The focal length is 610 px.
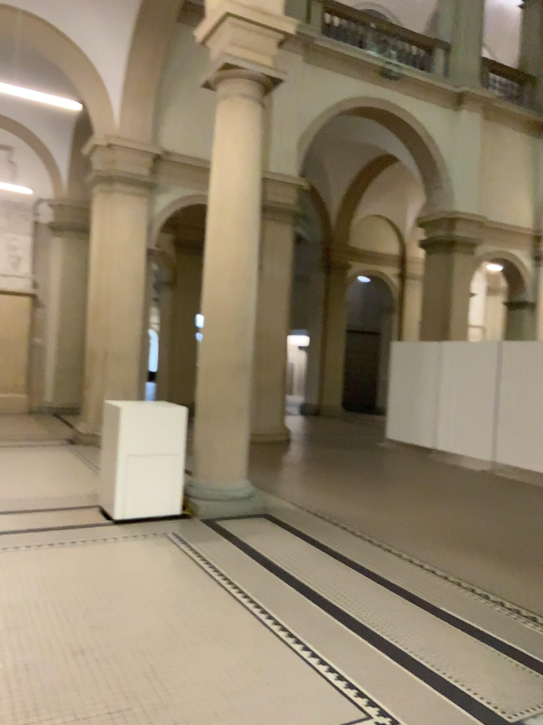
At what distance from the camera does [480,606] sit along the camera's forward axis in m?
3.76

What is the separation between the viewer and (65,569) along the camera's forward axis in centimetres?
400

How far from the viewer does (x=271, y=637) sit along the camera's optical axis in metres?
3.21

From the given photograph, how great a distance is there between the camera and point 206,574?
4.02 metres

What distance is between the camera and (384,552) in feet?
15.3

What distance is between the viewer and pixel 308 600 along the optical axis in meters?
3.70

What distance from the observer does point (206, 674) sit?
9.26 feet

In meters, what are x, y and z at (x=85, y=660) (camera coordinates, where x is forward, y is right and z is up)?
(2.88, -0.89, -1.42)

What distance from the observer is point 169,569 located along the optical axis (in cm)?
409

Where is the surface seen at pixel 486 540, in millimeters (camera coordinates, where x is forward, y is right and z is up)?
(4977, 1754, -1479)

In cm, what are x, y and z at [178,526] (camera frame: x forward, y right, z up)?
(499, -78, -137)

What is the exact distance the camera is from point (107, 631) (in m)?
3.17

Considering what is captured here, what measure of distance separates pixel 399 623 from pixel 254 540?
1.56m

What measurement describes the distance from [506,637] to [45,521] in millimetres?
3440
